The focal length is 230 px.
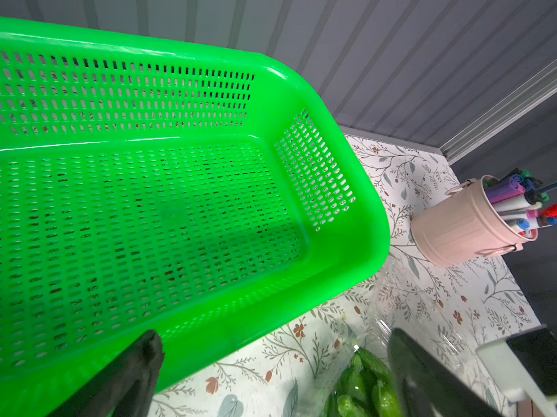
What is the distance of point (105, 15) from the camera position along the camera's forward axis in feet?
0.908

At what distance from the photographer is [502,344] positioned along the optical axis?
0.163m

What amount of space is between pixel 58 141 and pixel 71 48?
0.090 metres

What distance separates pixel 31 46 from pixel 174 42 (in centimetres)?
11.1

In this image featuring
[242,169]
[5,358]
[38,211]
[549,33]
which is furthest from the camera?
[549,33]

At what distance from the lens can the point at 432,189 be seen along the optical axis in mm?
491

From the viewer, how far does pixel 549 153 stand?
1.569ft

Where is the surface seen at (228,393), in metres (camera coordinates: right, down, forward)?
(-0.044, 0.151, 0.203)

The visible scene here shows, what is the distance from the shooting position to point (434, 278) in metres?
0.372

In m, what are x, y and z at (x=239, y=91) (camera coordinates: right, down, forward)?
(-0.049, -0.137, 0.291)

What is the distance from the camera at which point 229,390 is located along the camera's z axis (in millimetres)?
204

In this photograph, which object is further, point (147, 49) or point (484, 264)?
point (484, 264)

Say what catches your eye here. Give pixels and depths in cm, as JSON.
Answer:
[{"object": "green basket", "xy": [368, 216], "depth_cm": 24.2}]

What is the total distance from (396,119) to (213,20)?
0.407 m

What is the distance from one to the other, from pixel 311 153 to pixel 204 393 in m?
0.253

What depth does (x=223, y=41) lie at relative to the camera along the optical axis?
32.6 cm

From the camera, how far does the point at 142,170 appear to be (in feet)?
0.845

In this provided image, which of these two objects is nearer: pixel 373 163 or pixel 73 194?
pixel 73 194
